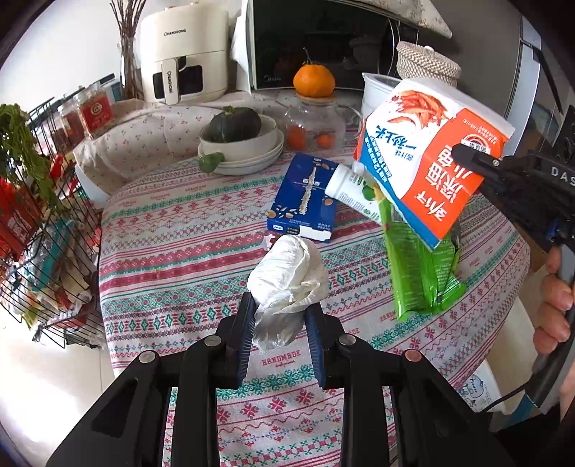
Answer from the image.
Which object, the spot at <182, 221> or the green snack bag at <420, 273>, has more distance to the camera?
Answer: spot at <182, 221>
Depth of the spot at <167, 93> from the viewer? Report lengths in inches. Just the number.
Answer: 14.4
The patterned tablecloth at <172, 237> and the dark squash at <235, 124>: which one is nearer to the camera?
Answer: patterned tablecloth
